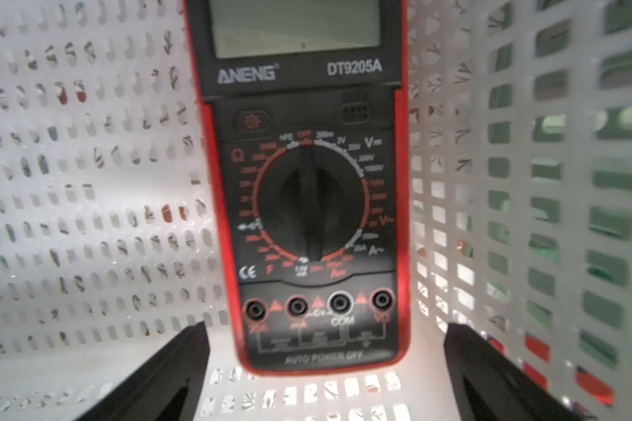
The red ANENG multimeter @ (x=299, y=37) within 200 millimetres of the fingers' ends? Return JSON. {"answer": true}
